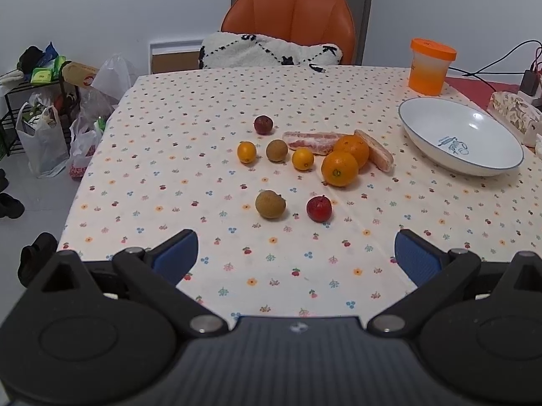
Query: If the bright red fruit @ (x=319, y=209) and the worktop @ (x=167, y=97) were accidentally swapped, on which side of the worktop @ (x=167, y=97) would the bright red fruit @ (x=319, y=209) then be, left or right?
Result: left
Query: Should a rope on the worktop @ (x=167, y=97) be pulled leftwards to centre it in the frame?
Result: no
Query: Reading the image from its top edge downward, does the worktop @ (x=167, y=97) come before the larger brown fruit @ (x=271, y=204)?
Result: yes
